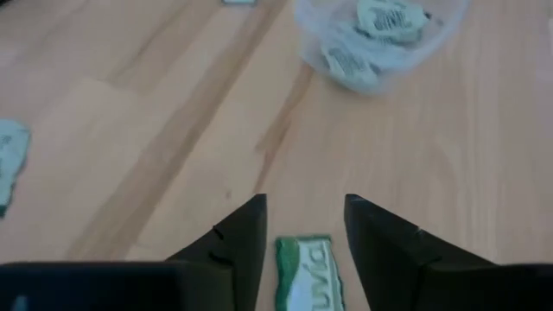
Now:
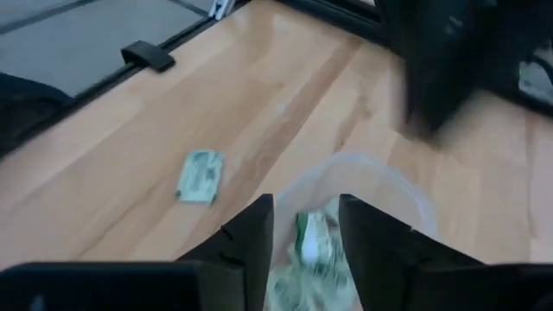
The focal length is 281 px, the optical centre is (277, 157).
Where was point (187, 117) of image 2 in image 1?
out of view
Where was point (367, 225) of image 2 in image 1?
on the gripper
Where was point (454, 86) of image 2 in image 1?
out of view
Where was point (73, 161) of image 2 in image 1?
out of view
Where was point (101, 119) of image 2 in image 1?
out of view
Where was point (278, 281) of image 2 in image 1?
[332, 51]
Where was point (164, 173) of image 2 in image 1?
out of view
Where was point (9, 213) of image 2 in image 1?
[67, 20]
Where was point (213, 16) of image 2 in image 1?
out of view
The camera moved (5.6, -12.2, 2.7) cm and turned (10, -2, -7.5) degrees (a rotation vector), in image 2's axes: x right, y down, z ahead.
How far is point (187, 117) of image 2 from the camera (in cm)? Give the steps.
In image 1: out of view, so can't triangulate
Depth by eye ~ 27.4 cm
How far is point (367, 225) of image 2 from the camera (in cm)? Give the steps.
In image 1: it moves with the camera, so can't triangulate
Depth by eye ~ 7.9 cm
